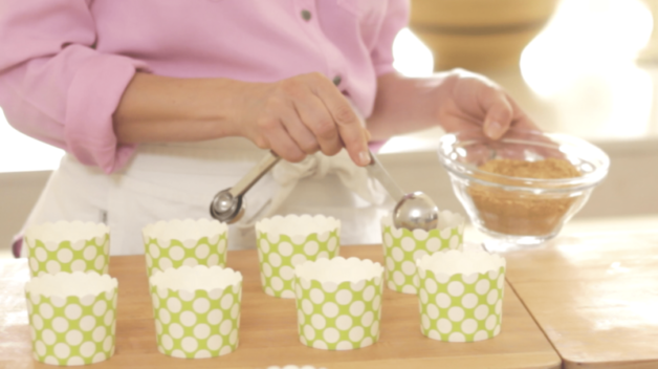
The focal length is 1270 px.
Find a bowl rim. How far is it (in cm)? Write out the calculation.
Position in the image: (524, 180)
Edge pixels: (438, 155), (608, 170)
Size in the image = sqrt((608 - 438)^2 + (170 - 155)^2) = 171 px
True size: about 13.7 cm
Depth = focal length * true size / size in the image = 1270 * 13.7 / 171 = 101.7 cm
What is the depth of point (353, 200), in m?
1.120
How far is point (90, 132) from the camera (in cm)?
97.8
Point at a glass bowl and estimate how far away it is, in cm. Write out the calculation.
Position in the image: (514, 192)
Edge pixels: (452, 179), (600, 181)
Size in the image = sqrt((600 - 452)^2 + (181 - 179)^2) = 148 px
True size: about 12.2 cm
Depth = focal length * true size / size in the image = 1270 * 12.2 / 148 = 104.7 cm
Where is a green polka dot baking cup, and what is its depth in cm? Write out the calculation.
Position in the image: (338, 303)
Edge pixels: (331, 349), (346, 259)
Size in the image = sqrt((346 - 331)^2 + (349 - 259)^2) = 91 px
True size: about 6.0 cm
Depth = focal length * true size / size in the image = 1270 * 6.0 / 91 = 83.7 cm
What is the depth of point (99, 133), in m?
0.979
